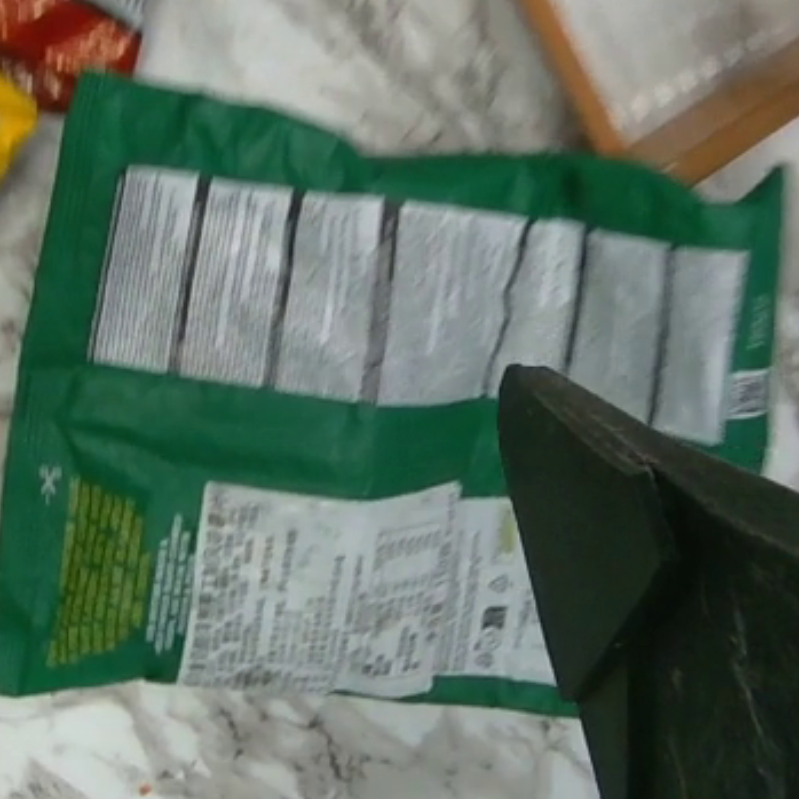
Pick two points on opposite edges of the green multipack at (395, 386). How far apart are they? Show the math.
Real size ≈ 17.8 cm
Endpoints: (353, 693), (427, 158)
Size in the image = √((427 − 353)² + (693 − 158)²) = 540 px
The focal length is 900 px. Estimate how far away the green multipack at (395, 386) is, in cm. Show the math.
Distance from the camera = focal length × real size / size in the image = 900 × 17.8 / 540 = 29.7 cm
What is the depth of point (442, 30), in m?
0.301
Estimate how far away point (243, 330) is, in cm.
27.4
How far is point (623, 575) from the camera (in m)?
0.098
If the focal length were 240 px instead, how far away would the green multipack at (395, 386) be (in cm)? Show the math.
Distance from the camera = focal length × real size / size in the image = 240 × 17.8 / 540 = 7.9 cm
